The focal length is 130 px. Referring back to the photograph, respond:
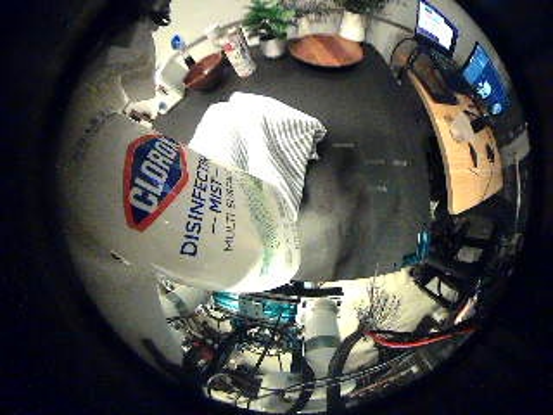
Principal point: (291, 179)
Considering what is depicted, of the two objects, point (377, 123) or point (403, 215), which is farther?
point (377, 123)

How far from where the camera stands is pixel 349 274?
23.5cm

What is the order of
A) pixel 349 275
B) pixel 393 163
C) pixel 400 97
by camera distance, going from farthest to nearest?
pixel 400 97 > pixel 393 163 > pixel 349 275

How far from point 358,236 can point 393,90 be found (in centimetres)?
45.8

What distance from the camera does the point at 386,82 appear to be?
0.320m

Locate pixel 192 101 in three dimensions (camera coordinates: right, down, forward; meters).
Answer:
(-0.424, -0.310, 0.406)

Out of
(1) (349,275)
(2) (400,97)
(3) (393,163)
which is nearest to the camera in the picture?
(1) (349,275)

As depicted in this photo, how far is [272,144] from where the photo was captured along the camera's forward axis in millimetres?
256

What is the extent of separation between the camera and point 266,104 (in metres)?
0.313

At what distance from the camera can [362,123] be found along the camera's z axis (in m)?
0.300

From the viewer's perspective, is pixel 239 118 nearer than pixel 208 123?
Yes

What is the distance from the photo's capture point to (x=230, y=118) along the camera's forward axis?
29.2 cm

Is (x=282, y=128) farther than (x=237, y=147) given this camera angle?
No

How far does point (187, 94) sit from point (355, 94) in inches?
27.48

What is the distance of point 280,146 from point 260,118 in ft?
0.229

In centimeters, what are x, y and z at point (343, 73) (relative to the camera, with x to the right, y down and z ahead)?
(16.2, -33.3, 34.0)

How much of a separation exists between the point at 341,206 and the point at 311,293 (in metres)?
0.311

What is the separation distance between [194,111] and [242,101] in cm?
24.7

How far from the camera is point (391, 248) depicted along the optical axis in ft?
0.766

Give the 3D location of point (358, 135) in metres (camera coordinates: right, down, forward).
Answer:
(0.161, -0.097, 0.295)

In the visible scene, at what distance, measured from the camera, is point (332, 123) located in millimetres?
309

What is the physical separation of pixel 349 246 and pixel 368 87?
452 mm

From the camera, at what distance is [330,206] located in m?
0.272
